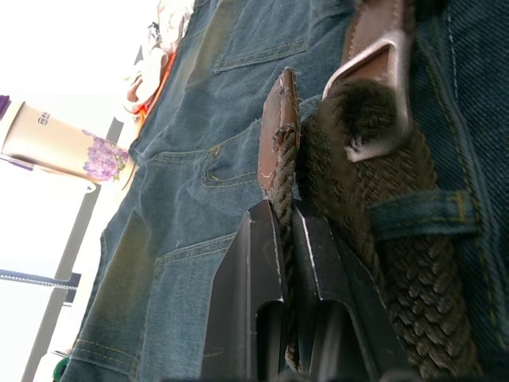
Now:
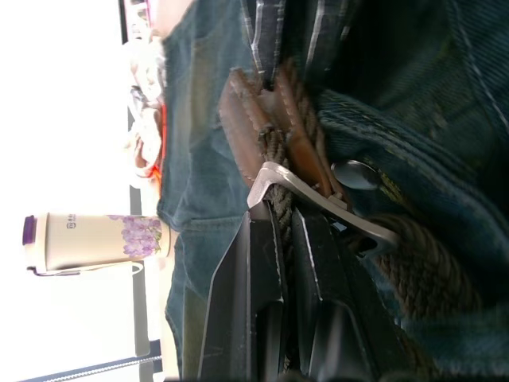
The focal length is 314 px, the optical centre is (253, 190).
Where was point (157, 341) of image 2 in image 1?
[79, 275]
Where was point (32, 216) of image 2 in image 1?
[7, 97]
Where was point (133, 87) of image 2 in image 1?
[152, 24]
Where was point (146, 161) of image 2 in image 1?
[138, 99]
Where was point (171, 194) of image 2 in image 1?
[150, 134]
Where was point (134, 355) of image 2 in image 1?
[53, 277]
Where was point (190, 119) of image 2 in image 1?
[195, 65]
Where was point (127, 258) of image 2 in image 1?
[84, 174]
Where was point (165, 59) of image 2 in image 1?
[192, 12]
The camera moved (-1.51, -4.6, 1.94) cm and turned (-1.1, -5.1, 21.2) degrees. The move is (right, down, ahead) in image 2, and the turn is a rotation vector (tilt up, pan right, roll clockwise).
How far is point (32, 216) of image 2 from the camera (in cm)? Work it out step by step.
Same point in image 1: (7, 97)
Lens distortion: small
Corrected for the turn = (7, 97) rotated by (1.1, 5.1, -21.2) degrees = (32, 182)
Disparity in y = 182 - 216 = -34 px
Pixels from centre = 182 - 190 = -8 px
Depth = (focal length × move down - pixels from centre × move ahead) / disparity = (314 × (-4.6) - (-8) × 1.94) / (-34) = (-1444.4 - (-15.52)) / (-34) = -1428.88 / (-34) = 42.0 cm
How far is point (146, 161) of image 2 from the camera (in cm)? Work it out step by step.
Same point in image 1: (138, 99)
Lens distortion: small
Corrected for the turn = (138, 99) rotated by (1.1, 5.1, -21.2) degrees = (143, 137)
Disparity in y = 137 - 161 = -24 px
Pixels from centre = 137 - 190 = -53 px
Depth = (focal length × move down - pixels from centre × move ahead) / disparity = (314 × (-4.6) - (-53) × 1.94) / (-24) = (-1444.4 - (-102.82)) / (-24) = -1341.58 / (-24) = 55.9 cm
